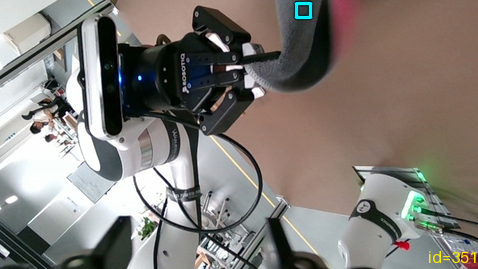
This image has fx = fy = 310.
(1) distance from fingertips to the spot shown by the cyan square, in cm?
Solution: Approx. 18.1cm
